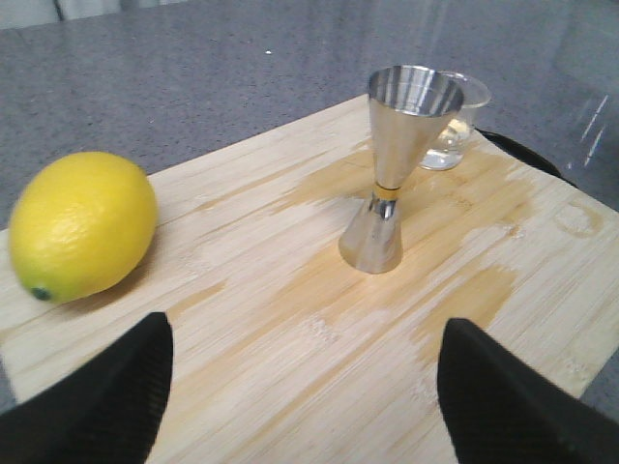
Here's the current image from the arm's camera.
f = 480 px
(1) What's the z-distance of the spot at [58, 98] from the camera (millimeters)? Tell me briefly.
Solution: Along the camera's viewing axis, the spot at [58, 98] is 429 mm out.
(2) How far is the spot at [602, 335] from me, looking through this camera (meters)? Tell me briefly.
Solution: Measured from the camera, the spot at [602, 335] is 0.275 m away.
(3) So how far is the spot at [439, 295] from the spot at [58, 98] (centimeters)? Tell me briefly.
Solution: distance from the spot at [439, 295] to the spot at [58, 98] is roughly 36.7 cm
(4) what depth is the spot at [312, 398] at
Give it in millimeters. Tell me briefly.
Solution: The z-distance from the camera to the spot at [312, 398] is 230 mm.
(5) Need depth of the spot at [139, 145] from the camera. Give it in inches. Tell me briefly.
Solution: Along the camera's viewing axis, the spot at [139, 145] is 15.5 in out.
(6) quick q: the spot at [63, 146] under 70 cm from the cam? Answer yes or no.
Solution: yes
